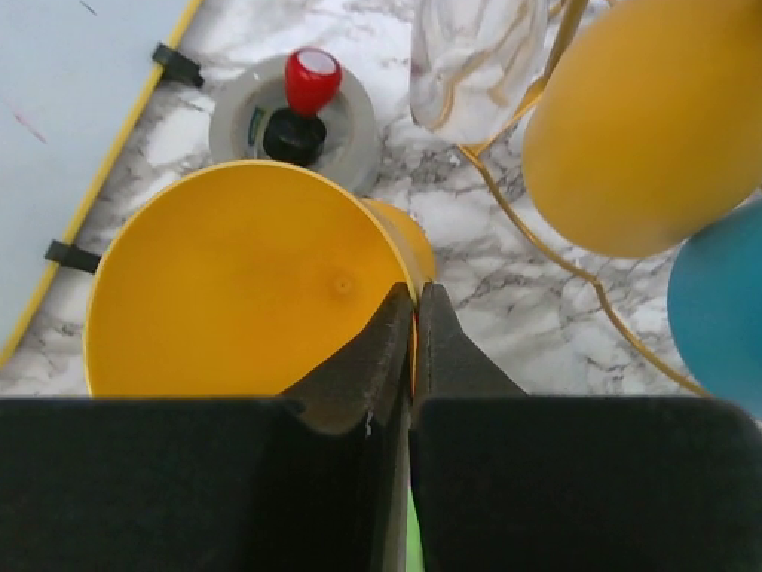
Query: Is a leftward sweep from the image centre the one that risks meeting the tape roll?
[A] no
[B] yes
Result: [B]
Query: Which way, left or right, is the correct direction to pan the camera to centre the tape roll?
[A] left
[B] right
Result: [A]
